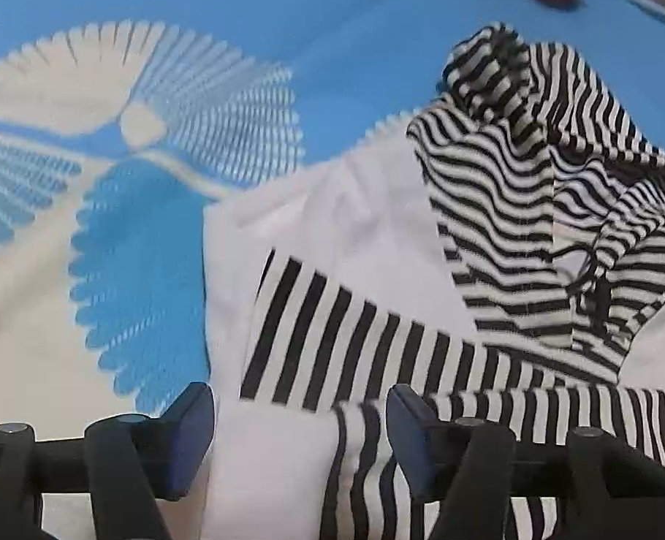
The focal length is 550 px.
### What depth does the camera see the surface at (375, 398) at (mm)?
around 285 millimeters

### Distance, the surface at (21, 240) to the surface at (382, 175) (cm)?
around 23.4 centimeters

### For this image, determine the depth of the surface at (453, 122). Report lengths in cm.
around 40.6 centimeters

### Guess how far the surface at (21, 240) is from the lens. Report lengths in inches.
around 11.0 inches

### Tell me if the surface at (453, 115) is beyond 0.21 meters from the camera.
yes

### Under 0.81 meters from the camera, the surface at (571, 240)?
yes

